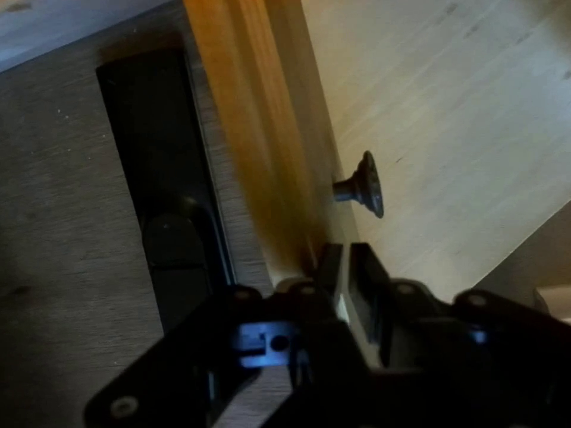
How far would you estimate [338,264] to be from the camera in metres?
0.15

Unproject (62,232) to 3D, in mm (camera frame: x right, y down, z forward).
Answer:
(-144, 12, 277)

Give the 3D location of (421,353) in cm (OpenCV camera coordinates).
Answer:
(3.1, 3.2, 10.2)

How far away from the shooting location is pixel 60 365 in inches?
12.59

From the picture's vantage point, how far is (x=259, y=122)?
14.0cm

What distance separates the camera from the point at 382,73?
1.366 ft

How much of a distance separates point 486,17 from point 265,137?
0.33m

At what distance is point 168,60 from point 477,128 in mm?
306

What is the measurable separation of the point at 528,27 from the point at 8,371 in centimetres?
50.7

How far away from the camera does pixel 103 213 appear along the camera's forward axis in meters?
0.27

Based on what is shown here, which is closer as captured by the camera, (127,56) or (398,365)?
(398,365)

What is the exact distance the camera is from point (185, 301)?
0.791ft

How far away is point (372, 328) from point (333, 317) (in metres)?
0.04

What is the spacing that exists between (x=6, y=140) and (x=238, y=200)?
15.1 cm

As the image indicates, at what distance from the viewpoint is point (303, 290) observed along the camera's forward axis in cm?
13.0

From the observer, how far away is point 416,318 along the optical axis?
0.11 m

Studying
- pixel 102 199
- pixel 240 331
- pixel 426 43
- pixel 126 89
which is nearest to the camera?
pixel 240 331

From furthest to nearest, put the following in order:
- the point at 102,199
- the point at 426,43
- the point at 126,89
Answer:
the point at 426,43 → the point at 102,199 → the point at 126,89

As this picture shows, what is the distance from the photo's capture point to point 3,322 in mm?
317

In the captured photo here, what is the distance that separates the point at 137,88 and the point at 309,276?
5.27 inches

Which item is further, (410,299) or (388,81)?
(388,81)

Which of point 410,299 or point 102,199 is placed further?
point 102,199

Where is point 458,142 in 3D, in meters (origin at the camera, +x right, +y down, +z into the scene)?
(0.161, -0.067, 0.417)
